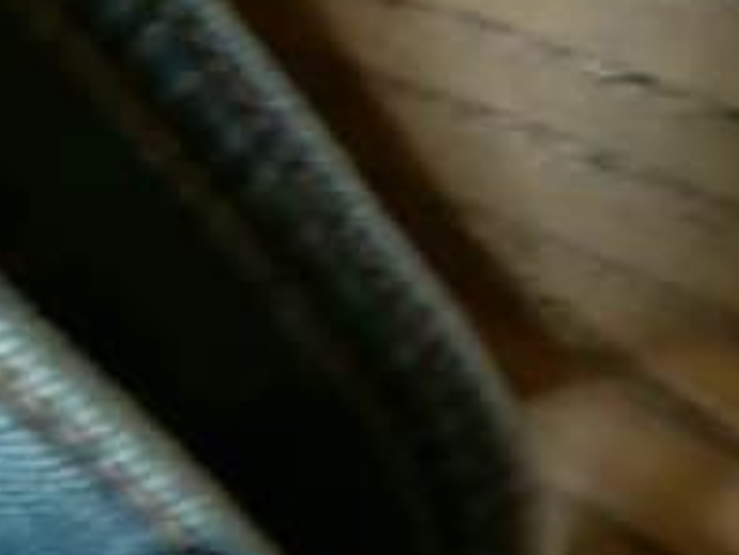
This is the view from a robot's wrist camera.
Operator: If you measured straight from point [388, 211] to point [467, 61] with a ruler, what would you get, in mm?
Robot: Estimated: 13mm.
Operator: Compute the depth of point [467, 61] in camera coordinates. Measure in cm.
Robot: About 9.2cm.
